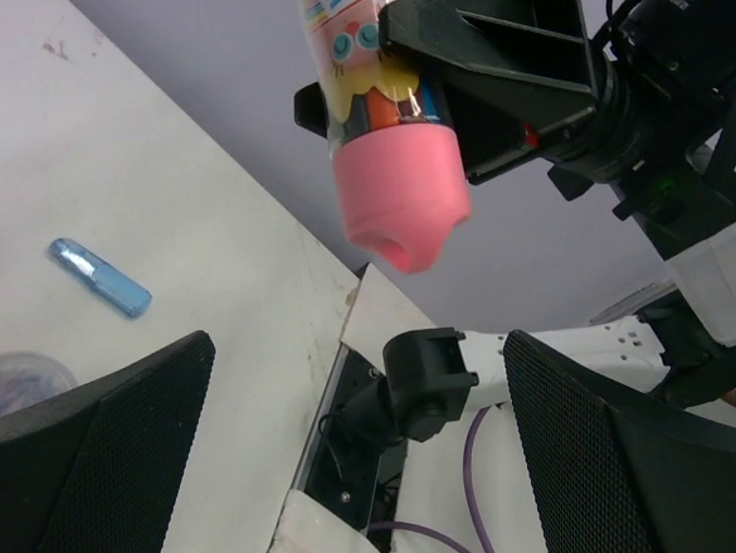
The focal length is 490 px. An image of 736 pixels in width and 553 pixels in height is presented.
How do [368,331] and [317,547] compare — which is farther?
[368,331]

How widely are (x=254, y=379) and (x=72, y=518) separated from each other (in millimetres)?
389

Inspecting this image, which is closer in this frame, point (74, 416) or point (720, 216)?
point (74, 416)

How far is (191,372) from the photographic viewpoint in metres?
0.137

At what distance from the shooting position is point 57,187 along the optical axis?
1.407 feet

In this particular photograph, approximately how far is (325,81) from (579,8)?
3.79 inches

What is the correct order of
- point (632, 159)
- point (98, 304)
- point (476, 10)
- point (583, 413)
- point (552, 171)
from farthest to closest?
point (98, 304) > point (552, 171) > point (632, 159) > point (476, 10) > point (583, 413)

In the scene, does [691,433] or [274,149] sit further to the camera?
[274,149]

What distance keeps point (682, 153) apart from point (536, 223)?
0.424 metres

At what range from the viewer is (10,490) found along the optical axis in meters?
0.070

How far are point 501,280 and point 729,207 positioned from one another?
45.9 cm

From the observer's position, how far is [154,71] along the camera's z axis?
65.5cm

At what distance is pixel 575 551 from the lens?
0.098 m

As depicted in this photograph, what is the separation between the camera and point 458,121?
20.8 cm

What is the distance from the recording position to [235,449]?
0.407 metres

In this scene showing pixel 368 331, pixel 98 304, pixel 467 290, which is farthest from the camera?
pixel 467 290

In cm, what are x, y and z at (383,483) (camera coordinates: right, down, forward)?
(1.6, 21.3, 50.1)

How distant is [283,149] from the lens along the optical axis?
679mm

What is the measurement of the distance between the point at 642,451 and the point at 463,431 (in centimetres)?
63.8

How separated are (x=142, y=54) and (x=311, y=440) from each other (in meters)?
0.538

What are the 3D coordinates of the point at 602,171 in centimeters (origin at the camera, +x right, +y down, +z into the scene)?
(12.9, -5.8, 26.7)

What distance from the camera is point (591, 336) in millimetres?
451

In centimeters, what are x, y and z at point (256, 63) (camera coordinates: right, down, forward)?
(-14.3, -27.2, 63.4)
